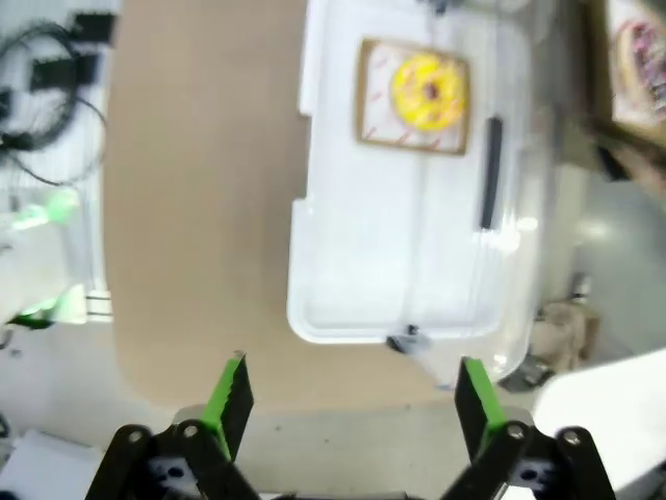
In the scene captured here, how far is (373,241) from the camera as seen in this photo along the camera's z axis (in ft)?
1.528

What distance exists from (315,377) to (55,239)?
1.544ft

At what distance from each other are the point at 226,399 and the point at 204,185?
0.359m

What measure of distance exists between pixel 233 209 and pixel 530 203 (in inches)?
15.69

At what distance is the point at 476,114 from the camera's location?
1.474ft

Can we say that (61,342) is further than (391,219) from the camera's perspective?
Yes

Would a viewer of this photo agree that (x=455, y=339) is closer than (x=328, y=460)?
Yes

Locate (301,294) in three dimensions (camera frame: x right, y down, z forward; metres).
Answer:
(-0.039, 0.043, 0.457)

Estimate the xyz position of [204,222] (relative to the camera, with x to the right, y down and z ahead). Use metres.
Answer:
(-0.156, -0.044, 0.437)

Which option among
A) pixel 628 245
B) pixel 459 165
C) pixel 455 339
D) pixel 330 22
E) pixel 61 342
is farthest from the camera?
pixel 628 245

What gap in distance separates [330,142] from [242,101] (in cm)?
11.5

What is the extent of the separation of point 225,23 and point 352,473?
180.9 cm

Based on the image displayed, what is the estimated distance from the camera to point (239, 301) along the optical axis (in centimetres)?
46.9

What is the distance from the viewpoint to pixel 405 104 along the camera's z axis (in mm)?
412

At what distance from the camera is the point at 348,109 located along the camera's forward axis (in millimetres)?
423

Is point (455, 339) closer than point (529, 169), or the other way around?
point (529, 169)

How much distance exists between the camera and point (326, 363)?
513 millimetres

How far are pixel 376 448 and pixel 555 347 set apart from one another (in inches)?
36.35

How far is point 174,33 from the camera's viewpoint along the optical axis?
37.1cm

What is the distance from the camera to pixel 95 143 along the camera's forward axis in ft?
1.667

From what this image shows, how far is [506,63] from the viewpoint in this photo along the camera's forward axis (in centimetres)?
43.6

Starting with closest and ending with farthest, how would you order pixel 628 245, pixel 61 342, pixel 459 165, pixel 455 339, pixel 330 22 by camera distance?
pixel 330 22 → pixel 459 165 → pixel 455 339 → pixel 61 342 → pixel 628 245

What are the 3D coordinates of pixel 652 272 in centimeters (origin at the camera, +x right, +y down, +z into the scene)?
(175.3, 7.3, 153.9)
